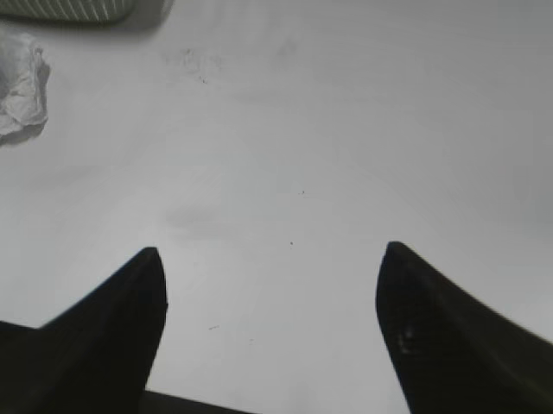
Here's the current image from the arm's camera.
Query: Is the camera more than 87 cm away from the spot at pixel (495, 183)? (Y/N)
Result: N
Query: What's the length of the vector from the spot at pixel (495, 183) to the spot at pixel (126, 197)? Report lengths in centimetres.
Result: approx. 35.2 cm
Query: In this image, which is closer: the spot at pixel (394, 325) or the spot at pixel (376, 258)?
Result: the spot at pixel (394, 325)
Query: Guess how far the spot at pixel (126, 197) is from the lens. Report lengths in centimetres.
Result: approx. 38.1 cm
